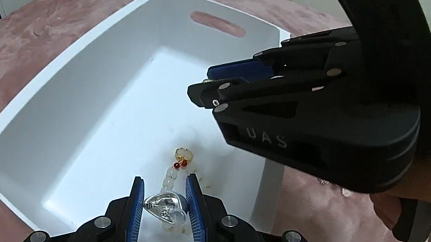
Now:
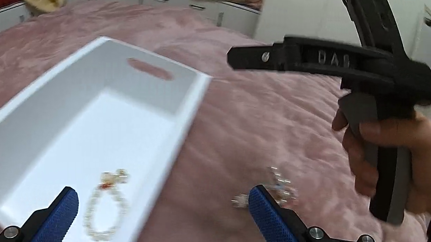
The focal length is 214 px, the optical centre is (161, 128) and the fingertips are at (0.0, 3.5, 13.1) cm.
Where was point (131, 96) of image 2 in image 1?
[192, 56]
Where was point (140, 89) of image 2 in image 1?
[205, 47]
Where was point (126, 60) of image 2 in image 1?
[188, 13]
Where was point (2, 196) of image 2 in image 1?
[42, 193]
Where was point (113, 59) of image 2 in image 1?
[172, 12]
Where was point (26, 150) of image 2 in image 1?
[74, 128]
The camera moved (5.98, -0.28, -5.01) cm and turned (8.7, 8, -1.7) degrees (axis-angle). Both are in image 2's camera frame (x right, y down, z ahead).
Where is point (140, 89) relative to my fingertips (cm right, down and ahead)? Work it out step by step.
Match in image 1: (205, 47)
Lens distortion: too large to triangulate
Estimated depth ~ 35.7 cm
Right of the camera ~ -3.6 cm
Down from the camera ~ -6.7 cm
Offset = (right, down, depth) - fingertips = (-3.6, -6.7, 35.7) - (0.0, 3.5, 13.1) = (-3.6, -10.2, 22.6) cm
Between the fingers? no
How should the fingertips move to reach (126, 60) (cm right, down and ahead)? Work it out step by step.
Match in image 1: (188, 13)
Lens distortion: too large to triangulate
Estimated depth ~ 32.9 cm
Right of the camera ~ -5.7 cm
Down from the camera ~ -11.1 cm
Offset = (right, down, depth) - fingertips = (-5.7, -11.1, 32.9) - (0.0, 3.5, 13.1) = (-5.7, -14.6, 19.8) cm
Between the fingers? no
